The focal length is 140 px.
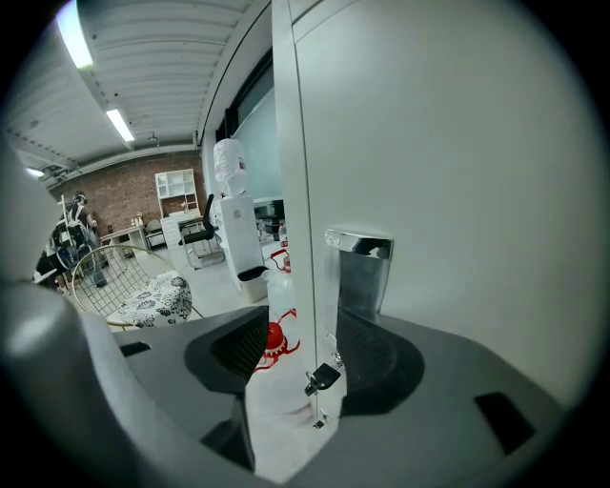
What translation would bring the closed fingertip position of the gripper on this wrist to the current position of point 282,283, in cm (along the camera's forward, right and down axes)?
(55.6, -9.1, 16.4)

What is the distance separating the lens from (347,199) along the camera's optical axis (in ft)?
0.236

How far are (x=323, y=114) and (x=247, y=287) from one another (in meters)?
1.180

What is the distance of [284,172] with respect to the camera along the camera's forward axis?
107mm

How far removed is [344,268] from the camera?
8.6 centimetres

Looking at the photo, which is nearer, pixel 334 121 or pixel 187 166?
pixel 334 121

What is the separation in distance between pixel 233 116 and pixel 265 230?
7.771ft

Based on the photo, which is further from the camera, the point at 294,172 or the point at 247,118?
the point at 247,118

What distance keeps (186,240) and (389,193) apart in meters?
2.236

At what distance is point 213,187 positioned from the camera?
2.901m

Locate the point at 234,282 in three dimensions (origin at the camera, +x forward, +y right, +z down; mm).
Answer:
(1341, -692, 451)

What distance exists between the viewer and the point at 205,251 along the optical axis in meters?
2.293

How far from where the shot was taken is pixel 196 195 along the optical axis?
3250mm

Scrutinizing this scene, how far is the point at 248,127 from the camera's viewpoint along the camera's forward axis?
1.621 metres

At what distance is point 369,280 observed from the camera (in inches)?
2.93

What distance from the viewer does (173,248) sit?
9.445 ft

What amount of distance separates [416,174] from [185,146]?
4717 millimetres

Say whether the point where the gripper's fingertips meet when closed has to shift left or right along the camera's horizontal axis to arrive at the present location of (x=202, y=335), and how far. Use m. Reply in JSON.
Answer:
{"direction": "left", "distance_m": 0.036}

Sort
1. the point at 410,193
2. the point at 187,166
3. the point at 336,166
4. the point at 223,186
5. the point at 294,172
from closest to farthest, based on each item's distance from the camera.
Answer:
the point at 410,193 → the point at 336,166 → the point at 294,172 → the point at 223,186 → the point at 187,166

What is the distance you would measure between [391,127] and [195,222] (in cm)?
262.7

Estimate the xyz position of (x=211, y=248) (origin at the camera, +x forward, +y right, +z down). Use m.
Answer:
(2.339, -1.667, 0.184)

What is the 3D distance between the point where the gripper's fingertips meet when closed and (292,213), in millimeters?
73

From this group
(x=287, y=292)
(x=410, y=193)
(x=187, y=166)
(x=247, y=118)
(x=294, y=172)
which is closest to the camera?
(x=410, y=193)

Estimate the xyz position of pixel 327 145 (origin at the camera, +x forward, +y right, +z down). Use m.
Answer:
(0.071, 0.013, -0.051)

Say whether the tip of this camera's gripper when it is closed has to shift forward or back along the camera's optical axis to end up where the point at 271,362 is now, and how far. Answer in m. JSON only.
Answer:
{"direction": "forward", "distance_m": 0.168}

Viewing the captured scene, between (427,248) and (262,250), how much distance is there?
52.93 inches

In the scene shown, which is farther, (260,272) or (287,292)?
(260,272)
